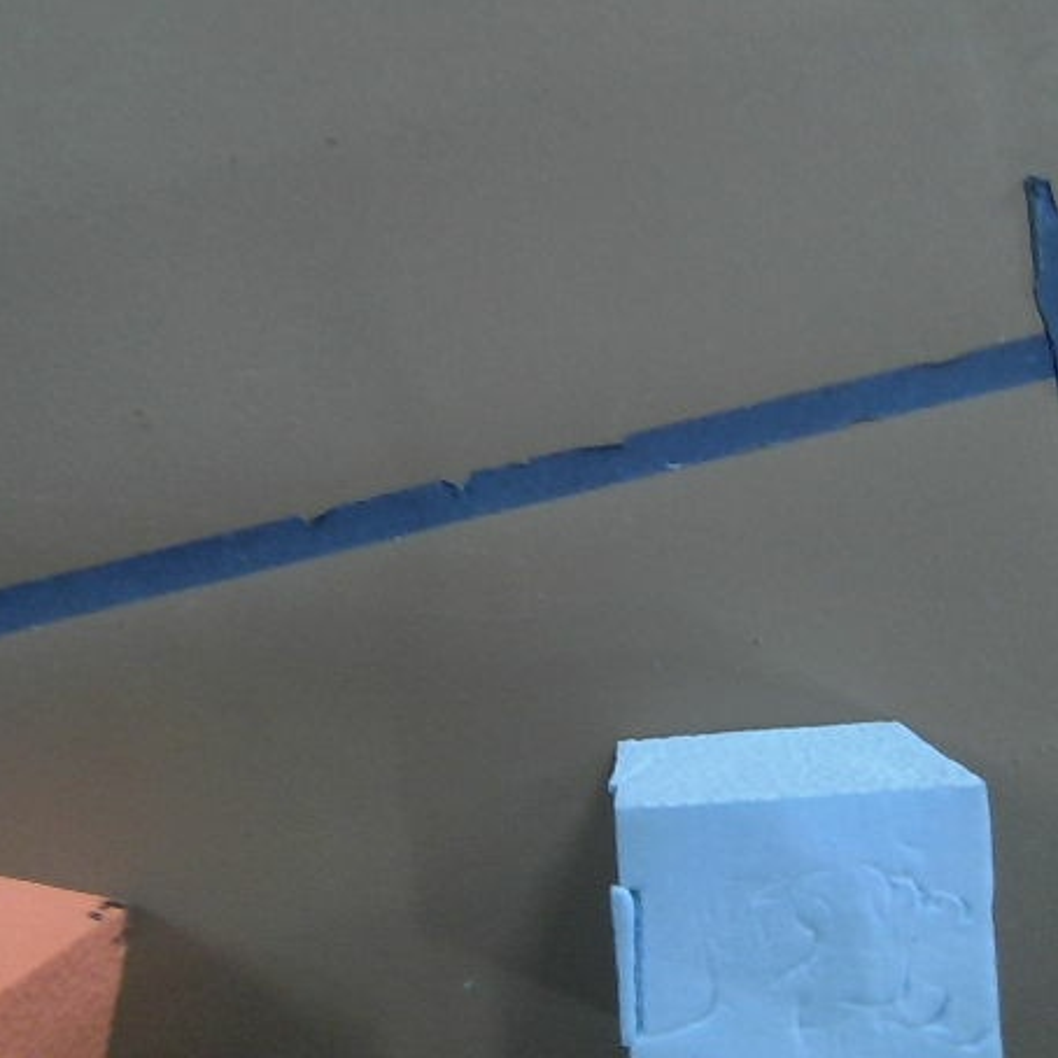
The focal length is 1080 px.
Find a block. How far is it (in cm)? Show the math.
Location: (802, 893)
Endpoints: (611, 906), (990, 887)
Span in pixels = sqrt((990 - 611)^2 + (906 - 887)^2) = 379 px
Real span: about 5.9 cm
Depth = focal length * real span / span in pixels = 1080 * 5.9 / 379 = 16.8 cm
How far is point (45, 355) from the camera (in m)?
0.227
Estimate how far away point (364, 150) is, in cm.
23.0
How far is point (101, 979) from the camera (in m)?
0.212
